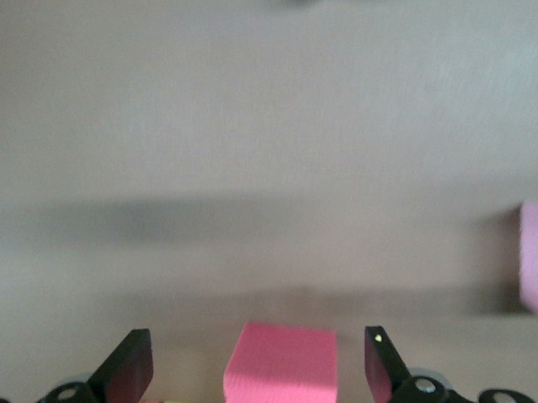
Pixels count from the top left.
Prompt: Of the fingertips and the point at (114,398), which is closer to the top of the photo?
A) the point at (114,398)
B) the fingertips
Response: B)

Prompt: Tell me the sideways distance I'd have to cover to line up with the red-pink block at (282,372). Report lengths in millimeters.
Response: Right by 11 mm

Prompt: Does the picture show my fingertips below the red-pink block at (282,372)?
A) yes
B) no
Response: B)

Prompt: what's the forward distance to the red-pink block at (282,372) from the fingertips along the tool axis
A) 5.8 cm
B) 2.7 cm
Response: B)

